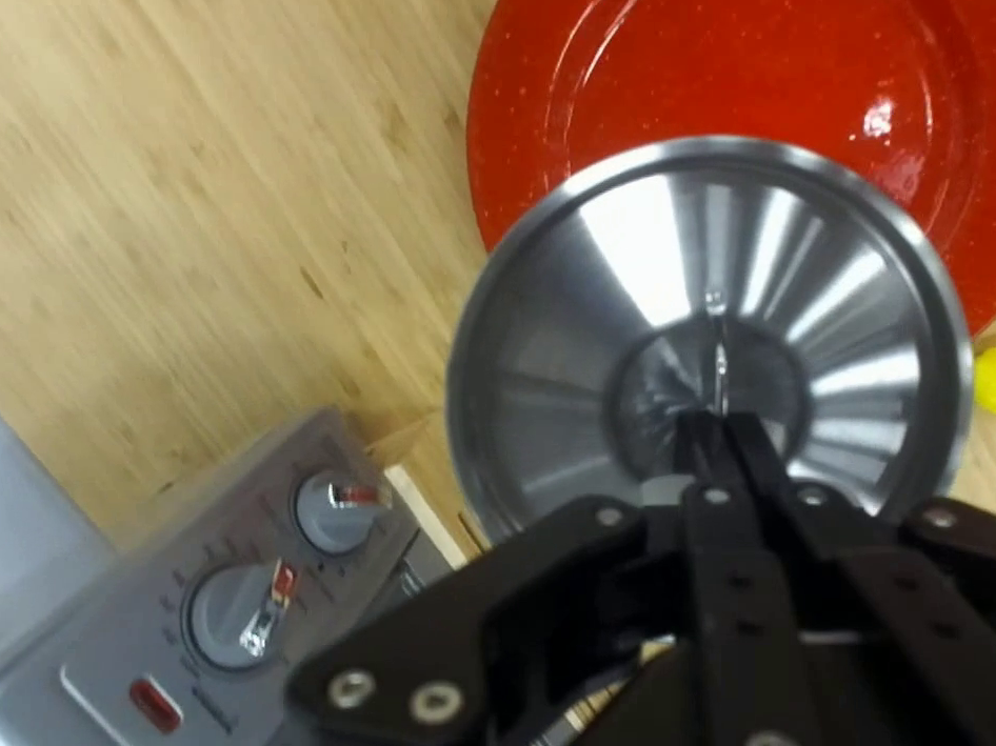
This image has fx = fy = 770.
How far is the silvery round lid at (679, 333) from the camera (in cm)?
17.7
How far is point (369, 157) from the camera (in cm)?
39.0
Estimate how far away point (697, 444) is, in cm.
15.3
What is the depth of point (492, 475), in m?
0.188
